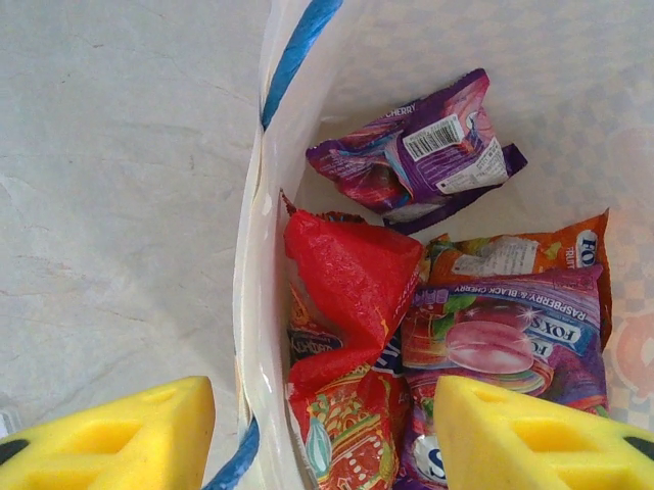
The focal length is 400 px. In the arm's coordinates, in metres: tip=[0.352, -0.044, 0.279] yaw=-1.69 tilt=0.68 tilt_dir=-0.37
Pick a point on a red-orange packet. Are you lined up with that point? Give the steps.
Red-orange packet: at (573, 247)
Where the gripper would land, going straight down: (262, 347)
Gap right in the image ≈ 0.199 m
Gap up in the image ≈ 0.067 m
Image right, in the arm's axes = (cos(yaw), sin(yaw)) = (cos(-1.69), sin(-1.69)) = (-0.119, -0.993)
Image up, in the arm's axes = (-sin(yaw), cos(yaw)) = (0.993, -0.119)
Move = gap right × image right + gap up × image up = 0.199 × (-0.119, -0.993) + 0.067 × (0.993, -0.119) = (0.043, -0.206) m
New position = tip + move = (0.352, -0.044) + (0.043, -0.206) = (0.395, -0.250) m
Distance to move = √(0.043² + (-0.206)²) = 0.210 m
Lined up (within 0.02 m)? 0.210 ≥ 0.02, so no
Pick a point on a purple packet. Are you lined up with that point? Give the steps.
Purple packet: at (430, 157)
Where the gripper would land, going straight down: (262, 347)
Gap right in the image ≈ 0.097 m
Gap up in the image ≈ 0.122 m
Image right, in the arm's axes = (cos(yaw), sin(yaw)) = (cos(-1.69), sin(-1.69)) = (-0.119, -0.993)
Image up, in the arm's axes = (-sin(yaw), cos(yaw)) = (0.993, -0.119)
Move = gap right × image right + gap up × image up = 0.097 × (-0.119, -0.993) + 0.122 × (0.993, -0.119) = (0.110, -0.111) m
New position = tip + move = (0.352, -0.044) + (0.110, -0.111) = (0.462, -0.155) m
Distance to move = √(0.110² + (-0.111)²) = 0.156 m
Lined up (within 0.02 m)? 0.156 ≥ 0.02, so no
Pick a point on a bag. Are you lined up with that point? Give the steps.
Bag: at (568, 65)
Where the gripper would land, going straight down: (262, 347)
Gap right in the image ≈ 0.144 m
Gap up in the image ≈ 0.148 m
Image right, in the arm's axes = (cos(yaw), sin(yaw)) = (cos(-1.69), sin(-1.69)) = (-0.119, -0.993)
Image up, in the arm's axes = (-sin(yaw), cos(yaw)) = (0.993, -0.119)
Move = gap right × image right + gap up × image up = 0.144 × (-0.119, -0.993) + 0.148 × (0.993, -0.119) = (0.130, -0.161) m
New position = tip + move = (0.352, -0.044) + (0.130, -0.161) = (0.482, -0.205) m
Distance to move = √(0.130² + (-0.161)²) = 0.207 m
Lined up (within 0.02 m)? 0.207 ≥ 0.02, so no
